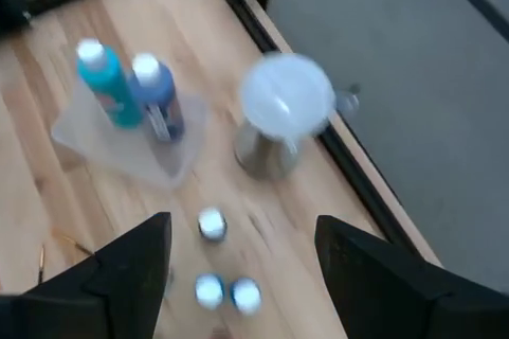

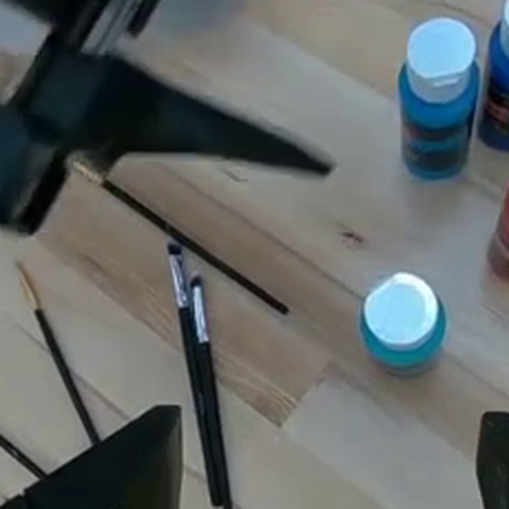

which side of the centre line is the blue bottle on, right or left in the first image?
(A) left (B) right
(A)
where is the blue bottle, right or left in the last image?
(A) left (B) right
(B)
